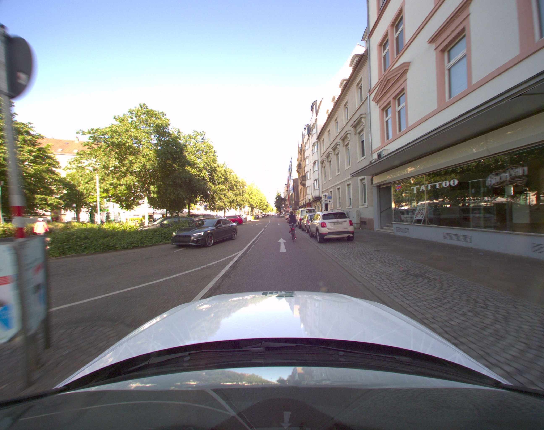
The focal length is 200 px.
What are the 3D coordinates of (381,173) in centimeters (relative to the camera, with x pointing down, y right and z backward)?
(-232, 621, -1199)

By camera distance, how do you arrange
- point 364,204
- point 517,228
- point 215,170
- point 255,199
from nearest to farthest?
point 517,228, point 364,204, point 215,170, point 255,199

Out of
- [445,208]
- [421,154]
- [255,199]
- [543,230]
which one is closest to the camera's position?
[543,230]

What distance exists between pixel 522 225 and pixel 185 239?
1312 cm

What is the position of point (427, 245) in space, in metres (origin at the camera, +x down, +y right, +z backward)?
(1.14, 5.59, -7.48)

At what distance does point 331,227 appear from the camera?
32.2 ft

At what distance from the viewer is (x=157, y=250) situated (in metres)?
8.94

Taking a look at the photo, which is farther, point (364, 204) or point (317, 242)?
point (364, 204)

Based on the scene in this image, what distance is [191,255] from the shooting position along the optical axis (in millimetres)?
7720

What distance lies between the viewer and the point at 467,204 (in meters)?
12.5

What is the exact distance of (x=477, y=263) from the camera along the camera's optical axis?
4.99m

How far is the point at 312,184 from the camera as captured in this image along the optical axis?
35214 mm

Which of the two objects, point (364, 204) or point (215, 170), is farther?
point (215, 170)

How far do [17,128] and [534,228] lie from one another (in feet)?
36.0

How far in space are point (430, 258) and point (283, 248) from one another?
5.18m

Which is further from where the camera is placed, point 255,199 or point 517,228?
point 255,199

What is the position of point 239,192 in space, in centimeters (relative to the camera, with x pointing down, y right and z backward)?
(-408, -700, -3933)

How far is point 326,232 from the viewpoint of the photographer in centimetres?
969

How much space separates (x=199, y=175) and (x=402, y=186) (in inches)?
807

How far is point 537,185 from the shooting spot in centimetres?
1252

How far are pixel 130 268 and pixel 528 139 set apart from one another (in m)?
11.1

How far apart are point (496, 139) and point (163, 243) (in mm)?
13704

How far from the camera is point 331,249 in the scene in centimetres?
811
